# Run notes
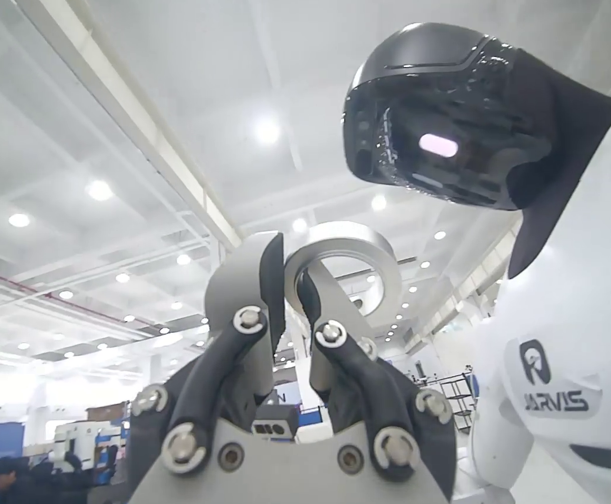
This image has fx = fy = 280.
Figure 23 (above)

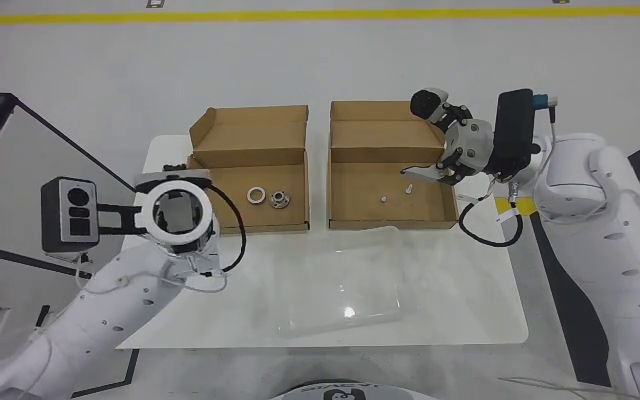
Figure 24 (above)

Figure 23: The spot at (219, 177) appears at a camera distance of 17.9ft.
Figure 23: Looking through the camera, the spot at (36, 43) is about 9.5ft away.
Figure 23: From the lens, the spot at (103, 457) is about 11.7ft away.
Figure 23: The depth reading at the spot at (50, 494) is 7.1ft.
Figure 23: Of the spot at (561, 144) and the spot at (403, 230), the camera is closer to the spot at (561, 144).
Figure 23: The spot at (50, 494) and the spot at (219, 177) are 16.4ft apart.
